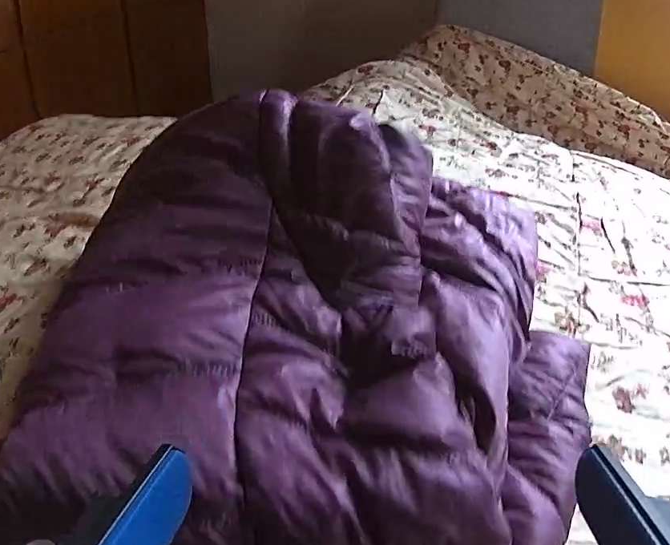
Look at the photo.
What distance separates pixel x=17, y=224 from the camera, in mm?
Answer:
497
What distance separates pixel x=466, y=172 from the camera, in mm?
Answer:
541
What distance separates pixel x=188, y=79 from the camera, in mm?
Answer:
1900
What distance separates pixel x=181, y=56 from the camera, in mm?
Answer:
1821
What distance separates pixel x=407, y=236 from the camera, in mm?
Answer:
232
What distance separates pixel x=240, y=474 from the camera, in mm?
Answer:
143
